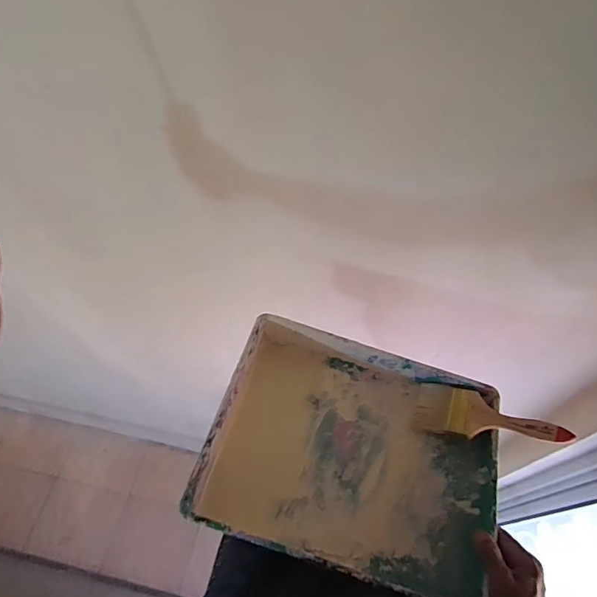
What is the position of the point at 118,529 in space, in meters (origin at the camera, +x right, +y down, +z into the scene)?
(-0.833, 1.072, 2.009)

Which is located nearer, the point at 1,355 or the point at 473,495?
the point at 473,495

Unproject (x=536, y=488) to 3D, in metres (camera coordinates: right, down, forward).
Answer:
(0.610, 0.487, 1.105)

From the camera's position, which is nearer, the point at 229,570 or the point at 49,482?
the point at 229,570

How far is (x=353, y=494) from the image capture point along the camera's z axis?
54.0 centimetres

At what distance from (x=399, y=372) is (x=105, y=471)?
6.436 ft

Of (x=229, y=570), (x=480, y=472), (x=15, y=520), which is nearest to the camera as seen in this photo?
(x=229, y=570)

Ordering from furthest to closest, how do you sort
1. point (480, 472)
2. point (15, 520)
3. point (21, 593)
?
point (15, 520)
point (21, 593)
point (480, 472)

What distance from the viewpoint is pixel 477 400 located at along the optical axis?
0.590 m

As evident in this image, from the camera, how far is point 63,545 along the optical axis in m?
1.941

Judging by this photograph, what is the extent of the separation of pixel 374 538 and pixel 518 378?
19.37 inches

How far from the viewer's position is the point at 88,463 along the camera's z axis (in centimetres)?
209.1

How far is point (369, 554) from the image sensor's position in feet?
1.642

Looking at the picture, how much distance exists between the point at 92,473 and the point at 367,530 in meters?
1.978

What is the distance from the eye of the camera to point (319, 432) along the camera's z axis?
575 mm

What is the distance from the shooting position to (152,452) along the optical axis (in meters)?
2.140

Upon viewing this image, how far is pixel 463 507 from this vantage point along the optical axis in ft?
1.765

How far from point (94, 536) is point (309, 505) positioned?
1.930m

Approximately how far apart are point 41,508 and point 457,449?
2.101 meters

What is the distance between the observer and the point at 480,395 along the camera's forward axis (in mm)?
607

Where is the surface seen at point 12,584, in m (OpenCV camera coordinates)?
(-1.155, 1.157, 1.754)

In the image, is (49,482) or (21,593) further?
(49,482)

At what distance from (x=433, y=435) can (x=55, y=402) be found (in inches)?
81.32
